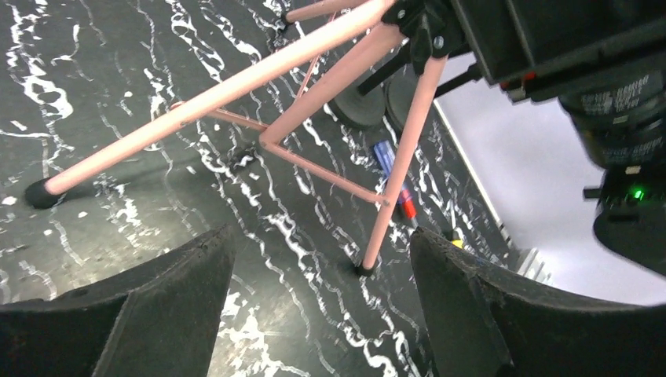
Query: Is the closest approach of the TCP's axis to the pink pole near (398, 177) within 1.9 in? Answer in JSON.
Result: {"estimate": false}
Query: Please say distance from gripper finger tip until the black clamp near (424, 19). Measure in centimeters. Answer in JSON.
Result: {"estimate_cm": 12.6}
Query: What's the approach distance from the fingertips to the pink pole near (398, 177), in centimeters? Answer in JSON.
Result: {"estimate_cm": 11.7}
